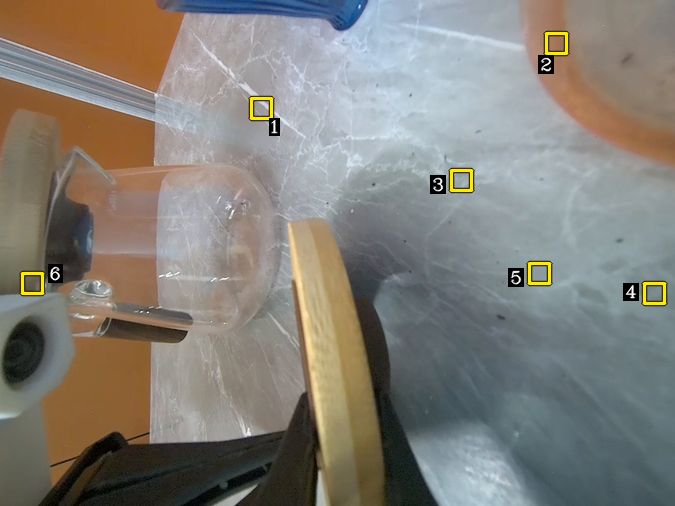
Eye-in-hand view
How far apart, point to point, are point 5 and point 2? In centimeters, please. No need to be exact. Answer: Approximately 6cm.
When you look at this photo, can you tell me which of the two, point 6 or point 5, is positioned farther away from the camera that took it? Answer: Point 6.
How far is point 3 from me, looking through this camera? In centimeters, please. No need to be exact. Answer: Approximately 10cm.
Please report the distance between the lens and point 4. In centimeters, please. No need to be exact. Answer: Approximately 6cm.
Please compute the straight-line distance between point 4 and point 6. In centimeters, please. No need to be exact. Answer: Approximately 20cm.
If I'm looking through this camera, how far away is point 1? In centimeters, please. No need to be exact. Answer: Approximately 22cm.
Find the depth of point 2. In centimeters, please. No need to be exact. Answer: Approximately 8cm.
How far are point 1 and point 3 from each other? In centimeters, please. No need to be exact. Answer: Approximately 18cm.
